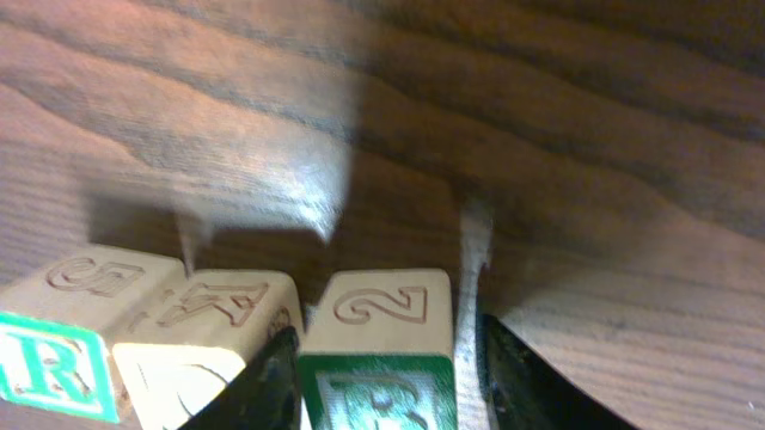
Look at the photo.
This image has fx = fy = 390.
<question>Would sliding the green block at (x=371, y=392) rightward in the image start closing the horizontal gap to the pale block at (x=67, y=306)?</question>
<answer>no</answer>
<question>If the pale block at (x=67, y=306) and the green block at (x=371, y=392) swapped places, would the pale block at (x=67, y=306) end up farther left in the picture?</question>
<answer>no</answer>
